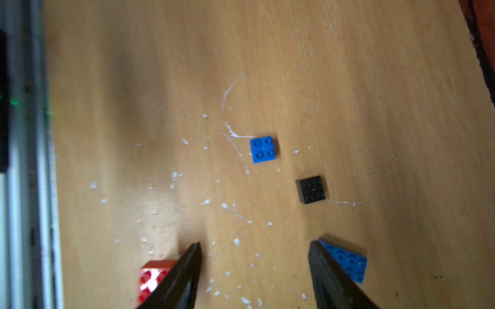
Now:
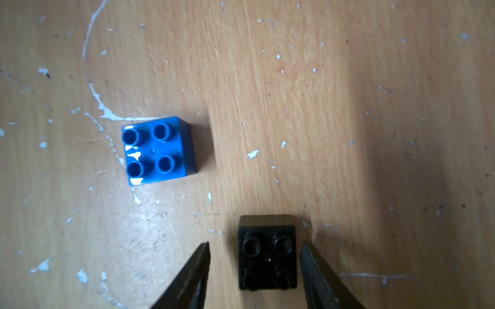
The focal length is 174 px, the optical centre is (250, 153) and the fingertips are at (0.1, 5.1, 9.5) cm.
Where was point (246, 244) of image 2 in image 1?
[304, 184]
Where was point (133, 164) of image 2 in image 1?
[257, 153]
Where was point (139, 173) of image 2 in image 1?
[260, 157]
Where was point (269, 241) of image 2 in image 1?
[312, 183]
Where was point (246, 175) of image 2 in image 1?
[293, 160]
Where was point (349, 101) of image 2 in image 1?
[335, 129]
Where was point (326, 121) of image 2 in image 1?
[326, 137]
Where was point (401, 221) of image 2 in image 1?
[359, 179]
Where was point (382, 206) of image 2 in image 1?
[351, 173]
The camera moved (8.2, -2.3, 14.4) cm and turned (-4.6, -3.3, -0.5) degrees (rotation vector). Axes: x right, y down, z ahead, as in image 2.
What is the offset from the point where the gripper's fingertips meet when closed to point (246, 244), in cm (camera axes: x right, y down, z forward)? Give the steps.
Same point in image 1: (304, 184)
Lens distortion: small
Without the rotation = (304, 184) rotated by (4.6, 3.3, 0.5) degrees = (314, 171)
Shift in y = 171 - 244 = -73 px
Pixels from centre = 171 - 153 = 18 px
Depth = (focal length * move down - pixels from centre * move ahead) / shift = (174 * (-2.3) - 18 * 14.4) / (-73) = (-400.2 - 259.2) / (-73) = -659.4 / (-73) = 9.0 cm
Right of the camera ~ -0.2 cm
Down from the camera ~ 4.4 cm
From the fingertips = (right, down, depth) - fingertips = (-0.2, 4.4, 9.0) - (0.1, 5.1, 9.5) = (-0.3, -0.7, -0.5) cm
Between the fingers? yes
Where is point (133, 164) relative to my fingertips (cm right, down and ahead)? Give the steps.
Same point in image 1: (257, 153)
Lens distortion: small
Without the rotation = (257, 153) rotated by (4.6, 3.3, 0.5) degrees = (267, 139)
Shift in x = 267 - 133 = 134 px
Pixels from centre = 267 - 250 = 17 px
Depth = (focal length * move right - pixels from centre * move ahead) / shift = (174 * 8.2 - 17 * 14.4) / 134 = (1426.8 - 244.8) / 134 = 1182 / 134 = 8.8 cm
Right of the camera = (x - centre x) * depth / focal length = (133 - 250) * 8.8 / 174 = -5.9 cm
Down from the camera = (y - centre y) * depth / focal length = (164 - 153) * 8.8 / 174 = 0.6 cm
From the fingertips = (right, down, depth) - fingertips = (-5.9, 0.6, 8.8) - (0.1, 5.1, 9.5) = (-6.0, -4.5, -0.7) cm
Between the fingers? no
